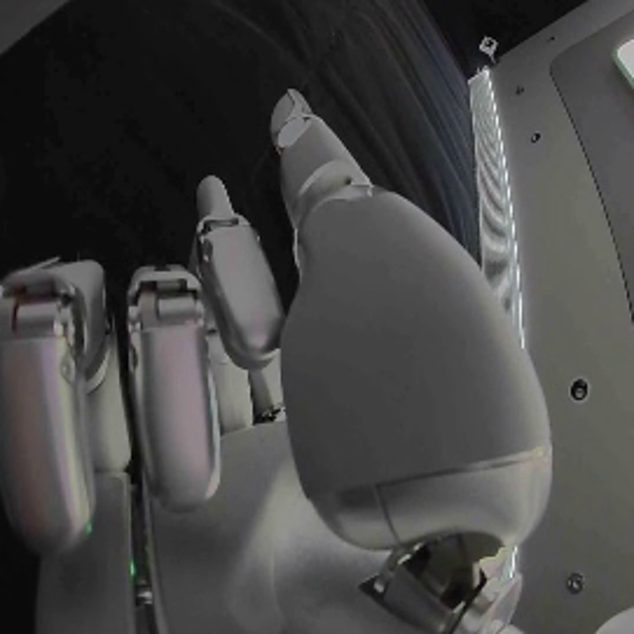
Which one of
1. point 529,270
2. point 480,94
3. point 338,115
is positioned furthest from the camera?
point 480,94

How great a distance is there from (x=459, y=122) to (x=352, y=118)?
1.524 m

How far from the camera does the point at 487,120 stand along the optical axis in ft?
7.466

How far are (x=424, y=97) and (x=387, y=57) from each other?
0.402m

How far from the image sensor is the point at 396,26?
5.240 ft

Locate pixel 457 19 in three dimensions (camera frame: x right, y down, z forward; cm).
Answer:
(149.2, -233.3, 240.1)

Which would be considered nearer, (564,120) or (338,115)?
(338,115)

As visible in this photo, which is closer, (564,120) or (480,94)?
(564,120)

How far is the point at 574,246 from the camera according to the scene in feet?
4.357

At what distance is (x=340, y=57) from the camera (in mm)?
1112

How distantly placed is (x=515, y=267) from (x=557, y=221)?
0.345 m

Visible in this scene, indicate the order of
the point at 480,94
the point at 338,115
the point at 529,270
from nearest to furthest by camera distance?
the point at 338,115
the point at 529,270
the point at 480,94

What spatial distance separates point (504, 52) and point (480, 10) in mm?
479

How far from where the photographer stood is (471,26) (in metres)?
2.419

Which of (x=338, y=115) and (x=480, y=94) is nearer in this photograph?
(x=338, y=115)

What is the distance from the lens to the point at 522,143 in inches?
74.68

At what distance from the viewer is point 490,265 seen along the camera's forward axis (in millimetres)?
1693

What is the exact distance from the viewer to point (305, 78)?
942 millimetres

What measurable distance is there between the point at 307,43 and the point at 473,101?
94.24 inches

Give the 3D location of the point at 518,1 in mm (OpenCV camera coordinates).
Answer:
(2071, -2357, 2060)

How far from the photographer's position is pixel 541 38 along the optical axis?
2126 millimetres

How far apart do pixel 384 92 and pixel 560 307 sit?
1.220 m

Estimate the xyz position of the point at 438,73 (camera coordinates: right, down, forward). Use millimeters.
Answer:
(973, -1460, 2012)
